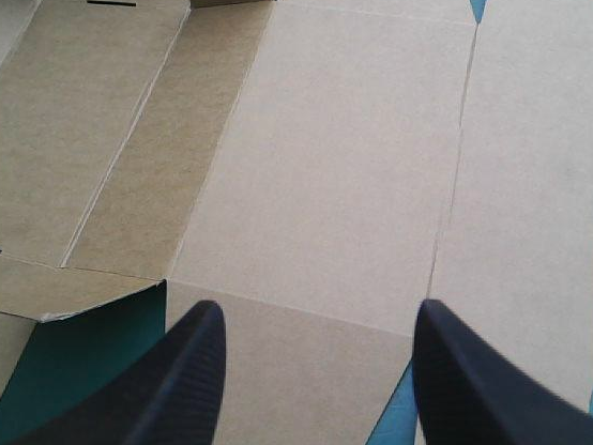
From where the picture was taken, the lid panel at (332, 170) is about 16.1 in away.
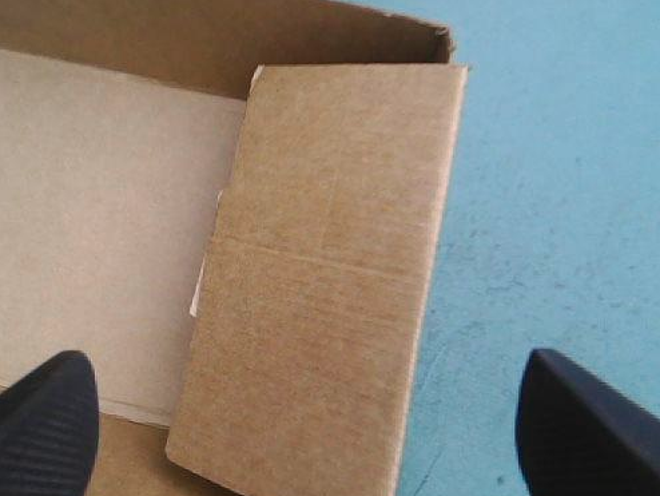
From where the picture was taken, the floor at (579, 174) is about 14.3 in away.
